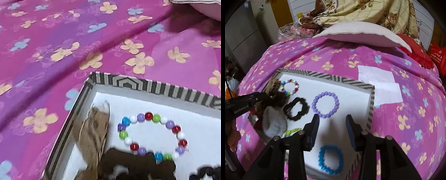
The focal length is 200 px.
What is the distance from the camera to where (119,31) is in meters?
0.336

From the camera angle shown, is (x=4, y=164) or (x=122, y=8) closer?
(x=4, y=164)

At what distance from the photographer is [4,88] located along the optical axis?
0.937 feet

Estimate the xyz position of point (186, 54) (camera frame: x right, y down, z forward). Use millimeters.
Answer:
(123, -62, 310)

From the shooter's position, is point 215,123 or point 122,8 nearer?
point 215,123

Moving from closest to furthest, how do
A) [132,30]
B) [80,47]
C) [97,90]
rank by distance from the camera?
1. [97,90]
2. [80,47]
3. [132,30]

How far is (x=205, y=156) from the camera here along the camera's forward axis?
0.192 metres

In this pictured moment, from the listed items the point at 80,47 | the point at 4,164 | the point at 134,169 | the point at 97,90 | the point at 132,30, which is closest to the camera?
the point at 134,169

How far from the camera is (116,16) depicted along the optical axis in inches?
16.22

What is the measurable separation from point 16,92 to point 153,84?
175 millimetres

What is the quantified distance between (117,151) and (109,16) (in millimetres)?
320

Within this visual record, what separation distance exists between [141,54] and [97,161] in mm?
188

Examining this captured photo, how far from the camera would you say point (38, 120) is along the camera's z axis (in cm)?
24.0

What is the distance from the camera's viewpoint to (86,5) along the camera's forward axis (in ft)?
1.523

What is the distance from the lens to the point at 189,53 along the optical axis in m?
0.314

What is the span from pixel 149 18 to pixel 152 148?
27.2 cm

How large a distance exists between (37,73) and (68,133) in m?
0.112

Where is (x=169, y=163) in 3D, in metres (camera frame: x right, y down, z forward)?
(0.054, 0.067, 0.170)

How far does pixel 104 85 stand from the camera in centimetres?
24.7

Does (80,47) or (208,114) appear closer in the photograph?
(208,114)

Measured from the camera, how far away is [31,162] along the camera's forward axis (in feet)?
0.667

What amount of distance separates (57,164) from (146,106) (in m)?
0.125

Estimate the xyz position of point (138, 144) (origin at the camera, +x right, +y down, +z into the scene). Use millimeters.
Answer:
(29, 57, 203)
